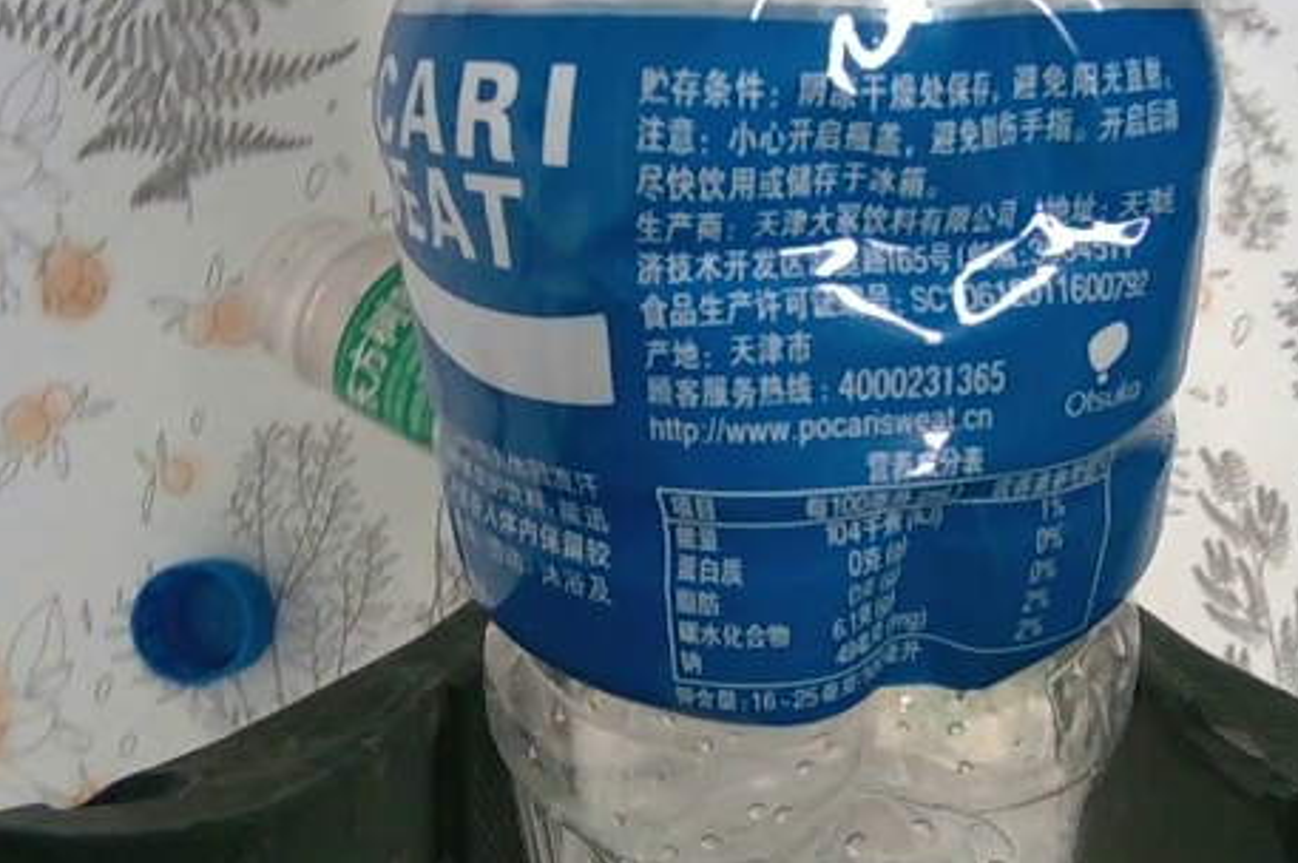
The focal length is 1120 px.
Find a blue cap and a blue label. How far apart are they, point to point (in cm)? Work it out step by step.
Blue cap: pixel (200, 617), depth: about 27.7 cm
Blue label: pixel (805, 310), depth: about 6.4 cm
Gap in the image plane: about 16.0 cm
Depth gap = 27.7 - 6.4 = 21.3 cm
Distance = sqrt(gap in the image plane^2 + depth gap^2) = sqrt(16.0^2 + 21.3^2) = 26.6 cm
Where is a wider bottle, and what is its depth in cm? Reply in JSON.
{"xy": [799, 97], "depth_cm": 6.1}
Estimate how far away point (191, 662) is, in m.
0.274
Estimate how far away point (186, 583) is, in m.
0.276
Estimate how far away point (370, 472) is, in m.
0.283
